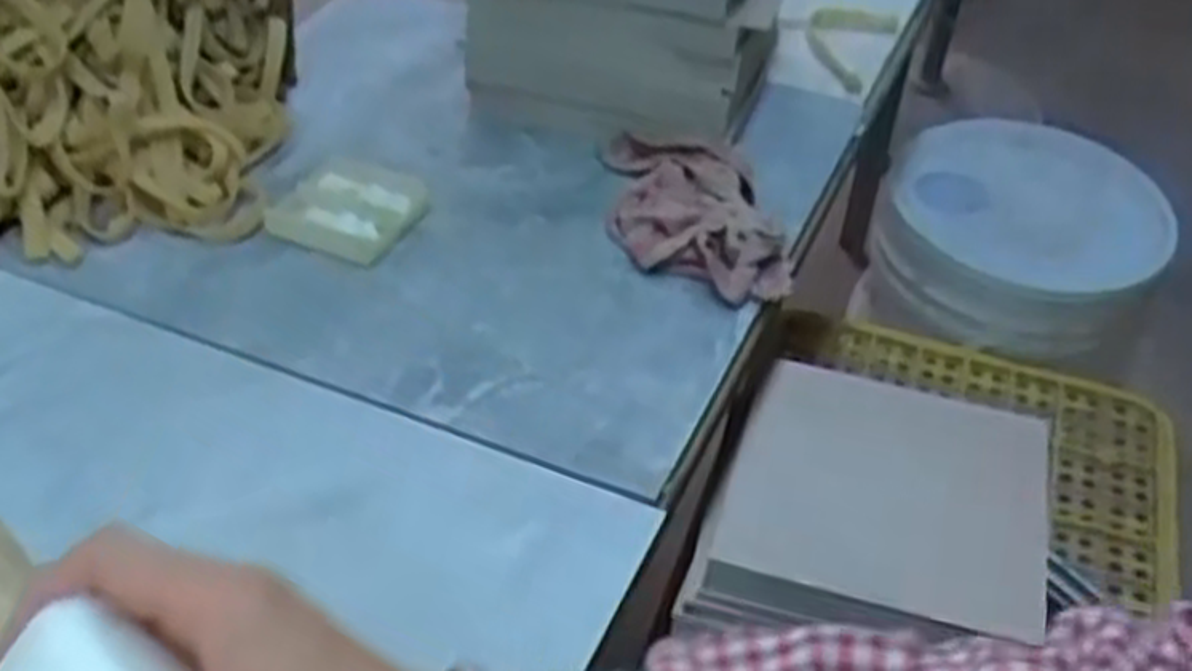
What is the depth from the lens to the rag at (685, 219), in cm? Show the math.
Edge pixels: (607, 230), (780, 230)
Real span across the line of sight ≈ 10.0 cm
Span in the image = 780 − 607 = 173 px
Focal length ≈ 1220 px
Depth = focal length × real span ÷ span in the image = 1220 × 10.0 ÷ 173 = 70.5 cm
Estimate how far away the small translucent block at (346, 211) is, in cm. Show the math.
Edge pixels: (264, 226), (428, 192)
Real span across the line of sight ≈ 9.6 cm
Span in the image = √((428 − 264)² + (226 − 192)²) = 167 px
Depth = focal length × real span ÷ span in the image = 1220 × 9.6 ÷ 167 = 70.1 cm
